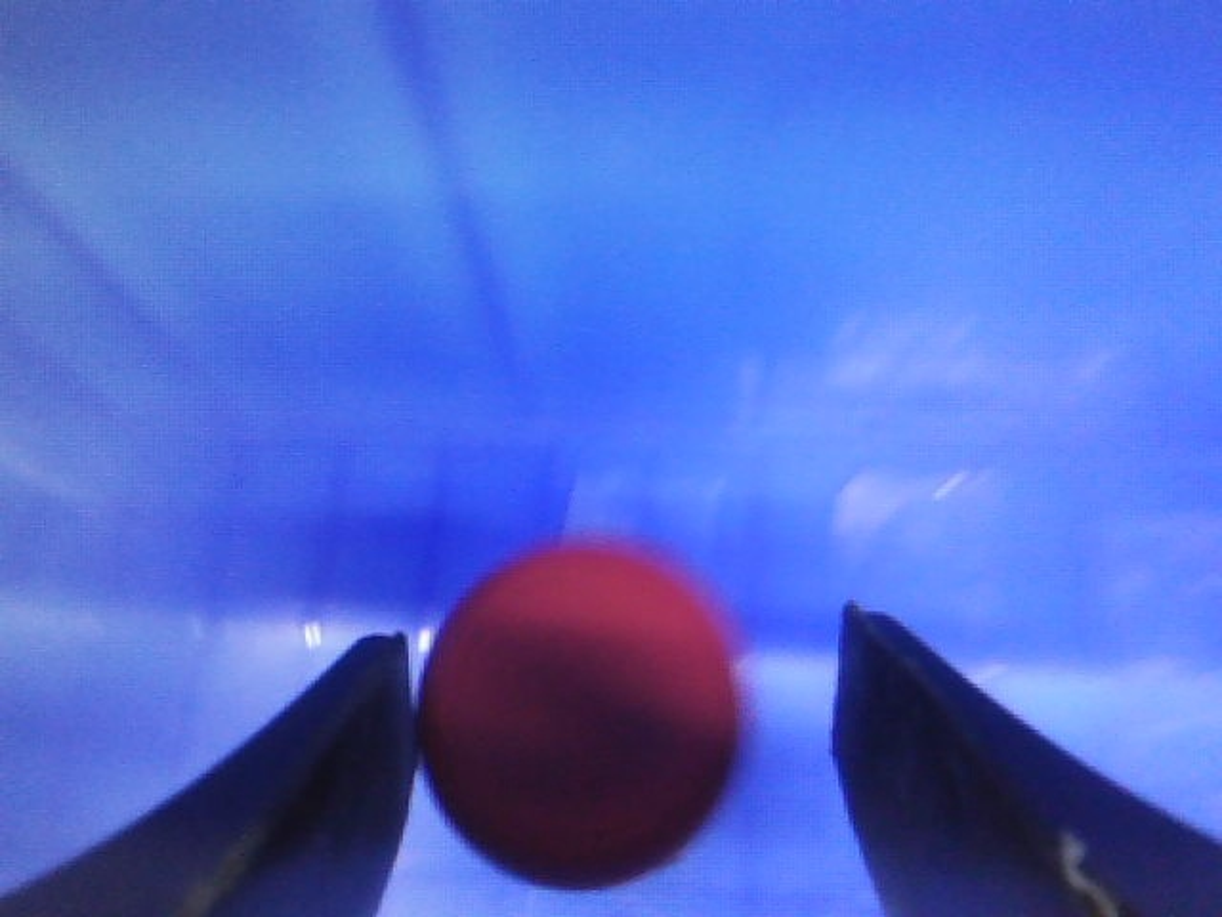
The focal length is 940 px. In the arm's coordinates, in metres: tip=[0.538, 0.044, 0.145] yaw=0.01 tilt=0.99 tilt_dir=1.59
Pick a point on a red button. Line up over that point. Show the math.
Red button: pixel (579, 713)
Spot straight below the gripper: (629, 694)
Offset right in the image ≈ -0.006 m
Offset up in the image ≈ -0.005 m
Image right, in the arm's axes = (cos(yaw), sin(yaw)) = (cos(0.01), sin(0.01)) = (1.000, 0.010)
Image up, in the arm's axes = (-sin(yaw), cos(yaw)) = (-0.010, 1.000)
Move = offset right × image right + offset up × image up = -0.006 × (1.000, 0.010) + (-0.005) × (-0.010, 1.000) = (-0.006, -0.005) m
Target = tip + move = (0.538, 0.044) + (-0.006, -0.005) = (0.532, 0.039) m
Distance to move = √((-0.006)² + (-0.005)²) = 0.008 m
Lined up before moving (within 0.02 m)? 0.008 < 0.02, so yes
